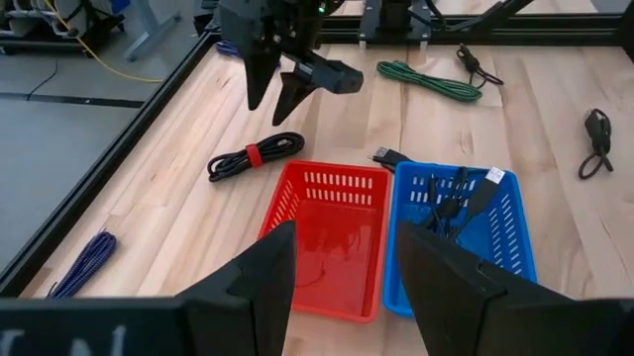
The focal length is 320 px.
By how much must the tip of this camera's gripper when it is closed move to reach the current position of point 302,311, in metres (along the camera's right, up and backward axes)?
(-0.026, -0.105, -0.194)

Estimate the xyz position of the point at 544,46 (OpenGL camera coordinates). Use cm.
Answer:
(37.6, 22.4, -53.1)

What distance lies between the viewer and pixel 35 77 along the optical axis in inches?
96.43

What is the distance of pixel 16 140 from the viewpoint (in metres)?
1.976

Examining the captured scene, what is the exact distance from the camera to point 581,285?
0.961 ft

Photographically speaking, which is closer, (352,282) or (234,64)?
(352,282)

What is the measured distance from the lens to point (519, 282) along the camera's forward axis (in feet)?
0.211

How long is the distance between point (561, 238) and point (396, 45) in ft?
1.336

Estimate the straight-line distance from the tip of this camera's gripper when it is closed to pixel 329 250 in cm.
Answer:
23.6

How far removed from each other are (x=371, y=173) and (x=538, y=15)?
1.598 ft

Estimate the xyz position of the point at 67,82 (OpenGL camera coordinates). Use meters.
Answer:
(-1.873, 0.733, -2.361)

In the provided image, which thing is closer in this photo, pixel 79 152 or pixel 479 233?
pixel 479 233

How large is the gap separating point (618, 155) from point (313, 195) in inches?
14.46

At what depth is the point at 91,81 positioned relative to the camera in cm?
233.7

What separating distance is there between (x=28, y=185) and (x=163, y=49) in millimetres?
1375

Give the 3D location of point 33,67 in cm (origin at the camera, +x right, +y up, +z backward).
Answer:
(-230.2, 91.1, -255.4)

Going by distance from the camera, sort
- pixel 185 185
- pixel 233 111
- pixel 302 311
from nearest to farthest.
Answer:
pixel 302 311
pixel 185 185
pixel 233 111

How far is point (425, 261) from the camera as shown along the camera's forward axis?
0.273 ft

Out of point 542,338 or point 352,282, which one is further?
point 352,282

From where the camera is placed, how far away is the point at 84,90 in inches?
89.30

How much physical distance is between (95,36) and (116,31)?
273 millimetres

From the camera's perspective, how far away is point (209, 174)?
0.414 m

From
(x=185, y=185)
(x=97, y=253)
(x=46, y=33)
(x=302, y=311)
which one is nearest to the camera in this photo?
(x=302, y=311)

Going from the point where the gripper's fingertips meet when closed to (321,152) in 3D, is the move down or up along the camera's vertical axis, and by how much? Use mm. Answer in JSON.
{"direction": "up", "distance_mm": 57}

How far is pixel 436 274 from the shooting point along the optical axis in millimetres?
78

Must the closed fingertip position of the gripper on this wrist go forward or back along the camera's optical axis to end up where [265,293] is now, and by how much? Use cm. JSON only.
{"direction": "back", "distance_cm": 4.3}

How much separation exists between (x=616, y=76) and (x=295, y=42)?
0.485 metres
